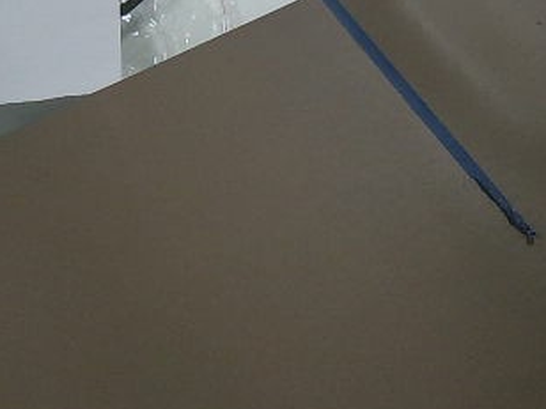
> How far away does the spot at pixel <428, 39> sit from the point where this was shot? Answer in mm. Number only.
608
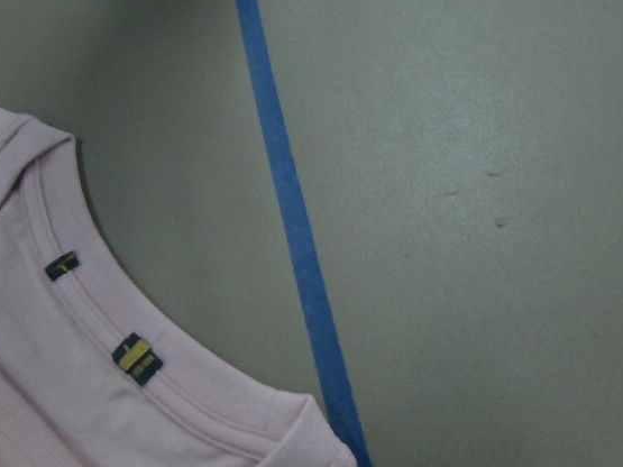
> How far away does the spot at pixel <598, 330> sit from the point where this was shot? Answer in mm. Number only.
174
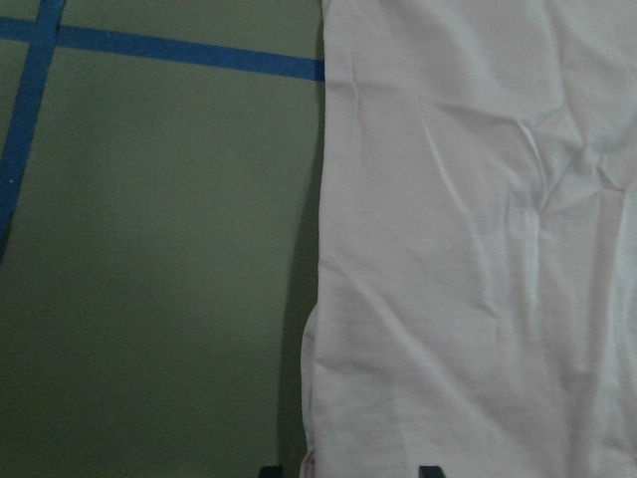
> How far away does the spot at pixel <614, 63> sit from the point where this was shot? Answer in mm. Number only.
218
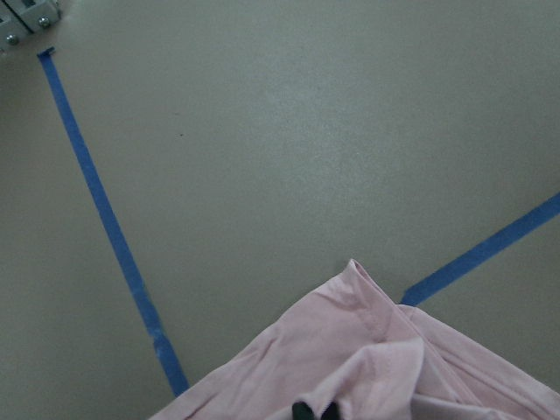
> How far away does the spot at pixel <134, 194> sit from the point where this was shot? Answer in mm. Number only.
291
